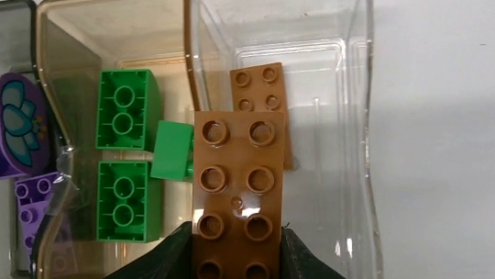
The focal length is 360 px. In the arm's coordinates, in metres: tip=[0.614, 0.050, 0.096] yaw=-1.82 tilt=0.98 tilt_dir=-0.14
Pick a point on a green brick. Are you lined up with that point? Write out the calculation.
Green brick: at (128, 195)
Where the gripper would land if lowered straight down: (237, 234)
Gap right in the picture ≈ -0.074 m
Gap up in the picture ≈ 0.019 m
Picture right, in the arm's axes = (cos(yaw), sin(yaw)) = (cos(-1.82), sin(-1.82)) = (-0.247, -0.969)
Picture up, in the arm's axes = (-sin(yaw), cos(yaw)) = (0.969, -0.247)
Move = gap right * picture right + gap up * picture up = -0.074 * (-0.247, -0.969) + 0.019 * (0.969, -0.247) = (0.037, 0.067) m
New position = tip + move = (0.614, 0.050) + (0.037, 0.067) = (0.651, 0.117) m
Distance to move = sqrt(0.037^2 + 0.067^2) = 0.077 m
Lined up (within 0.02 m)? 0.077 >= 0.02, so no
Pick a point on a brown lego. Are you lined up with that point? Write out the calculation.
Brown lego: at (238, 145)
Where the gripper would land if lowered straight down: (237, 234)
Gap right in the picture ≈ 0.004 m
Gap up in the picture ≈ 0.033 m
Picture right, in the arm's axes = (cos(yaw), sin(yaw)) = (cos(-1.82), sin(-1.82)) = (-0.247, -0.969)
Picture up, in the arm's axes = (-sin(yaw), cos(yaw)) = (0.969, -0.247)
Move = gap right * picture right + gap up * picture up = 0.004 * (-0.247, -0.969) + 0.033 * (0.969, -0.247) = (0.031, -0.012) m
New position = tip + move = (0.614, 0.050) + (0.031, -0.012) = (0.645, 0.038) m
Distance to move = sqrt(0.031^2 + (-0.012)^2) = 0.033 m
Lined up (within 0.02 m)? 0.033 >= 0.02, so no
